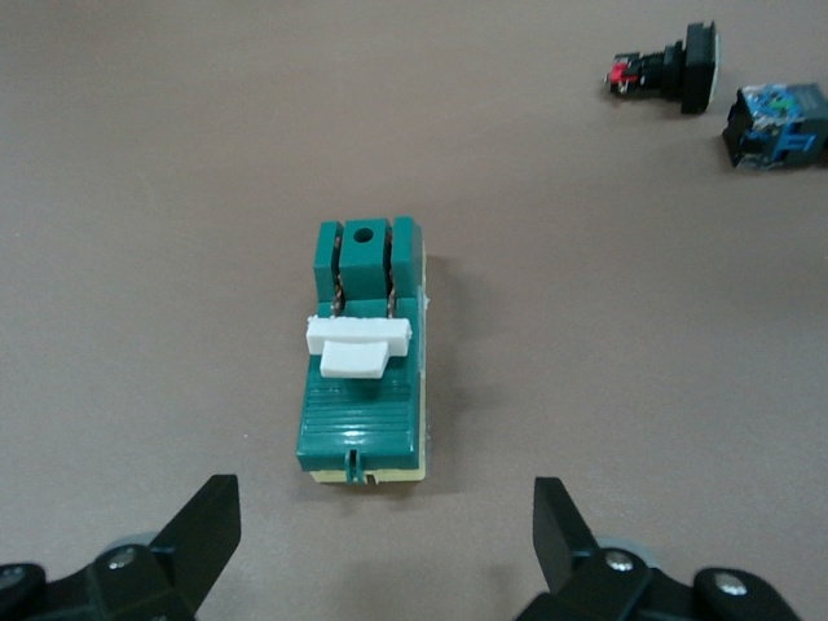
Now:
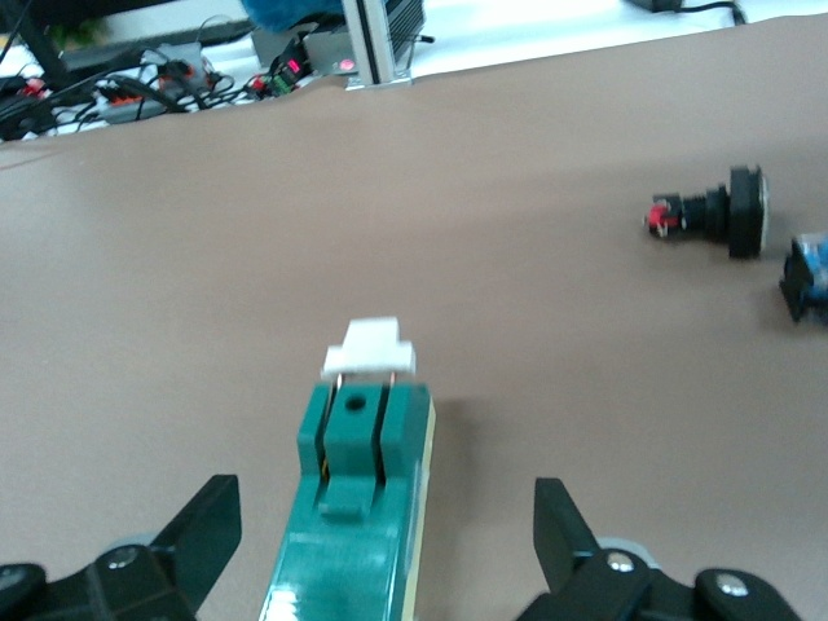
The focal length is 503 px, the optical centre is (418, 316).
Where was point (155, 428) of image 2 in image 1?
[155, 287]
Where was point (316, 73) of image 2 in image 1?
out of view
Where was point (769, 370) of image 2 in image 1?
[711, 206]
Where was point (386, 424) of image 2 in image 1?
[394, 250]
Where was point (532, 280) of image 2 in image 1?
[503, 137]
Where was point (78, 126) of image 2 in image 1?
out of view
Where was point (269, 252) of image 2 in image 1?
[236, 121]
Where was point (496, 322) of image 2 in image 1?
[472, 176]
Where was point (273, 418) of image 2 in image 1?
[272, 270]
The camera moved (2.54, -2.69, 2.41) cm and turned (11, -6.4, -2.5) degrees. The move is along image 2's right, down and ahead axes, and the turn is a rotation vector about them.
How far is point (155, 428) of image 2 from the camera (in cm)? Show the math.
Match in image 1: (155, 287)
Lens distortion: small
Corrected for the turn = (155, 287) rotated by (-11, 6.4, 2.5) degrees = (221, 373)
Shift in x = 221 - 155 = 66 px
Pixels from centre = 221 - 418 = -197 px
Depth = (focal length × move right - pixels from centre × move ahead) / shift = (503 × 2.54 - (-197) × 2.41) / 66 = (1277.62 - (-474.77)) / 66 = 1752.39 / 66 = 26.6 cm
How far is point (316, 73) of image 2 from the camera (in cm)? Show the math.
Match in image 1: out of view, so can't triangulate
Estimated depth ≈ 70.1 cm
